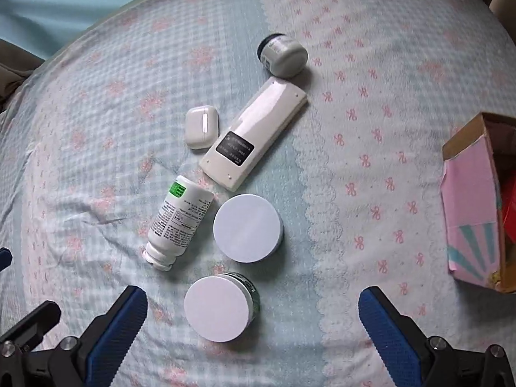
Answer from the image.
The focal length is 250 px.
(1) If you were aiming the camera, would you swing it right or left to put the bottle at [178, 221] dead centre?
Solution: left
(2) Drag the bottle at [178, 221] horizontally toward the nearest side edge of the frame. Which of its sides is at the back, left or right?
Solution: right
